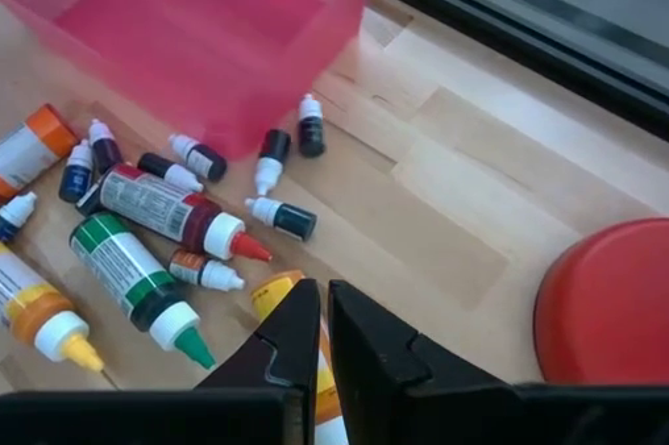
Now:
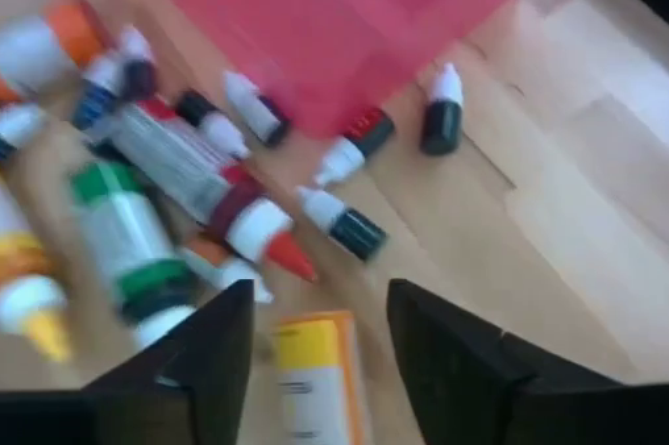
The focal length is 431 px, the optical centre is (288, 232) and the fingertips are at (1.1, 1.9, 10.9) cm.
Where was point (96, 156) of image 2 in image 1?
[87, 215]
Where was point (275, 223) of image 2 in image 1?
[233, 227]
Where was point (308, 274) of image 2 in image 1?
[266, 256]
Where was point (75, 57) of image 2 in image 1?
[53, 148]
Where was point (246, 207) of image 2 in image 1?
[210, 220]
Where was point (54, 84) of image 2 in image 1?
[41, 173]
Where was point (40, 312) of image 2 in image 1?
[73, 338]
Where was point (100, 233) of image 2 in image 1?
[105, 266]
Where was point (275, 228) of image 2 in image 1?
[234, 231]
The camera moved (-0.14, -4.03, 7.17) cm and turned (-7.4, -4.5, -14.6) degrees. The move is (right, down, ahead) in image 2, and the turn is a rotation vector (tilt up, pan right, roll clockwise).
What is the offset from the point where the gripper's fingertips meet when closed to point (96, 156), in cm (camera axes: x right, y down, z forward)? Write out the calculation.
Match in image 1: (87, 215)
Lens distortion: small
With the camera's turn undone = (87, 215) rotated by (7.4, 4.5, 14.6) degrees = (140, 115)
Shift in x = 140 - 96 = 44 px
Pixels from centre = 140 - 288 = -148 px
Depth = (focal length * move right - pixels from centre * move ahead) / shift = (431 * (-0.14) - (-148) * 7.17) / 44 = (-60.34 - (-1061.16)) / 44 = 1000.82 / 44 = 22.7 cm
Right of the camera = (x - centre x) * depth / focal length = (96 - 288) * 22.7 / 431 = -10.1 cm
Down from the camera = (y - centre y) * depth / focal length = (156 - 232) * 22.7 / 431 = -4.0 cm
Offset = (right, down, depth) - fingertips = (-10.1, -4.0, 22.7) - (1.1, 1.9, 10.9) = (-11.2, -5.9, 11.8) cm
Between the fingers? no
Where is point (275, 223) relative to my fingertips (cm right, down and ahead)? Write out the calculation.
Match in image 1: (233, 227)
Lens distortion: small
With the camera's turn undone = (233, 227) rotated by (7.4, 4.5, 14.6) degrees = (277, 162)
Shift in y = 162 - 223 = -61 px
Pixels from centre = 162 - 232 = -70 px
Depth = (focal length * move down - pixels from centre * move ahead) / shift = (431 * (-4.03) - (-70) * 7.17) / (-61) = (-1736.93 - (-501.9)) / (-61) = -1235.03 / (-61) = 20.2 cm
Right of the camera = (x - centre x) * depth / focal length = (275 - 288) * 20.2 / 431 = -0.6 cm
Down from the camera = (y - centre y) * depth / focal length = (223 - 232) * 20.2 / 431 = -0.4 cm
Offset = (right, down, depth) - fingertips = (-0.6, -0.4, 20.2) - (1.1, 1.9, 10.9) = (-1.7, -2.3, 9.3) cm
Between the fingers? no
